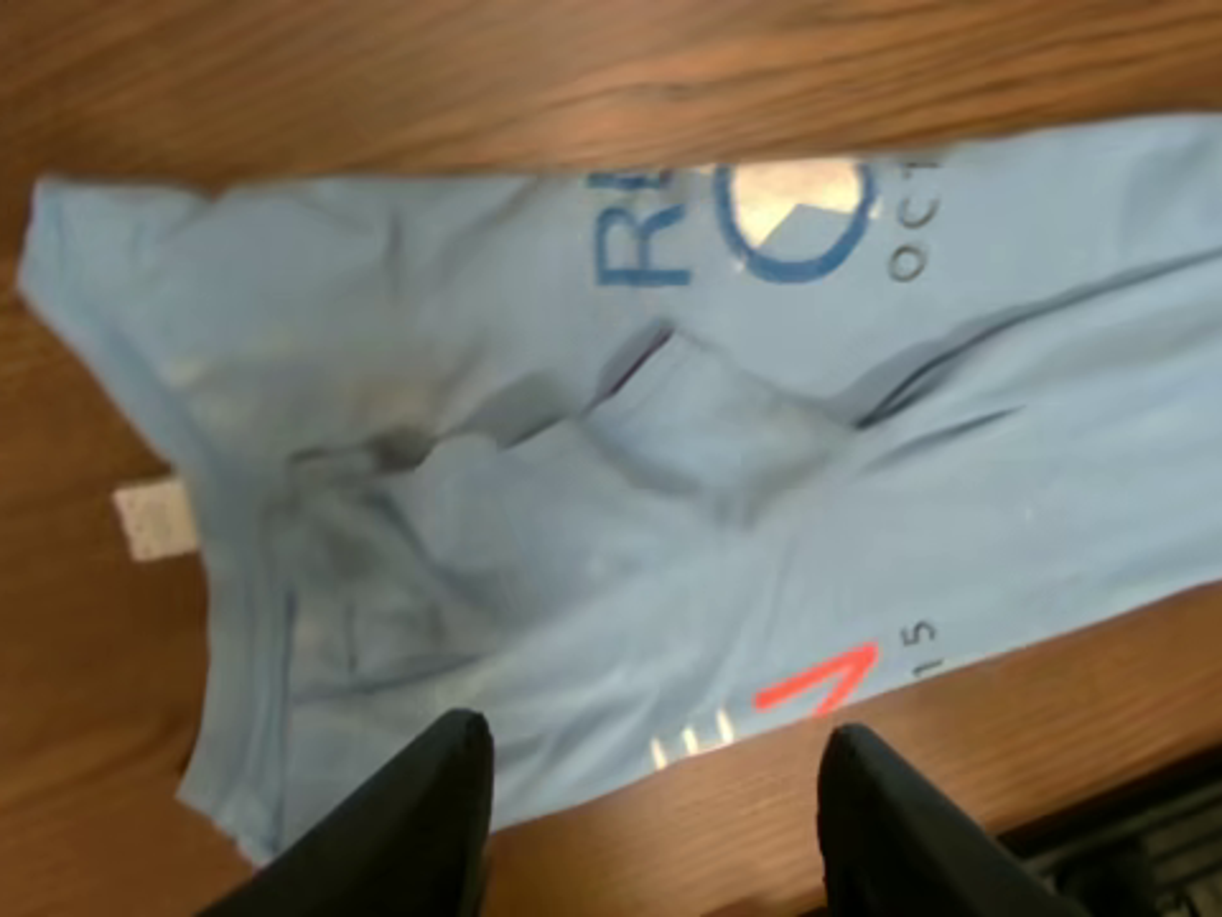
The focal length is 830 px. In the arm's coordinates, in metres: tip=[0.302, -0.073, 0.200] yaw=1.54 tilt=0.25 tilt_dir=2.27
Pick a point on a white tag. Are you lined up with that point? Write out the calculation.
White tag: pixel (156, 520)
Where the gripper would land: (548, 387)
Gap right in the image ≈ -0.137 m
Gap up in the image ≈ -0.042 m
Image right, in the arm's axes = (cos(yaw), sin(yaw)) = (cos(1.54), sin(1.54)) = (0.031, 1.000)
Image up, in the arm's axes = (-sin(yaw), cos(yaw)) = (-1.000, 0.031)
Move = gap right × image right + gap up × image up = -0.137 × (0.031, 1.000) + (-0.042) × (-1.000, 0.031) = (0.038, -0.138) m
Target = tip + move = (0.302, -0.073) + (0.038, -0.138) = (0.340, -0.211) m
Distance to move = √(0.038² + (-0.138)²) = 0.143 m
Lined up (within 0.02 m)? 0.143 ≥ 0.02, so no
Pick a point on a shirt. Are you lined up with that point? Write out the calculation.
Shirt: pixel (737, 459)
Where the gripper would land: (548, 387)
Gap right in the image ≈ 0.070 m
Gap up in the image ≈ -0.030 m
Image right, in the arm's axes = (cos(yaw), sin(yaw)) = (cos(1.54), sin(1.54)) = (0.031, 1.000)
Image up, in the arm's axes = (-sin(yaw), cos(yaw)) = (-1.000, 0.031)
Move = gap right × image right + gap up × image up = 0.070 × (0.031, 1.000) + (-0.030) × (-1.000, 0.031) = (0.032, 0.069) m
Target = tip + move = (0.302, -0.073) + (0.032, 0.069) = (0.334, -0.004) m
Distance to move = √(0.032² + 0.069²) = 0.076 m
Lined up (within 0.02 m)? 0.076 ≥ 0.02, so no
